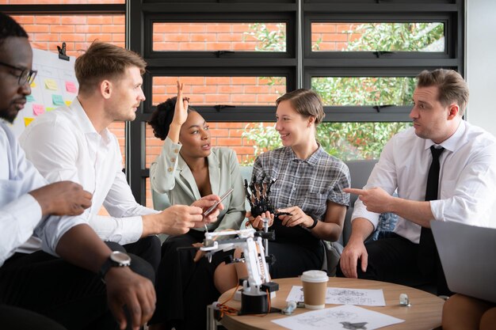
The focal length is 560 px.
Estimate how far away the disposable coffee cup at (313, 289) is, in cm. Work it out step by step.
Edges: (314, 270), (314, 309)
Actual span ≈ 12.6 cm
Span in pixels = 309 - 270 = 39 px
Depth = focal length × actual span / span in pixels = 560 × 12.6 / 39 = 180.9 cm
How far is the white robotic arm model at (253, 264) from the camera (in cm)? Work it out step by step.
Edges: (242, 229), (242, 314)
Actual span ≈ 26.7 cm
Span in pixels = 314 - 229 = 85 px
Depth = focal length × actual span / span in pixels = 560 × 26.7 / 85 = 175.9 cm
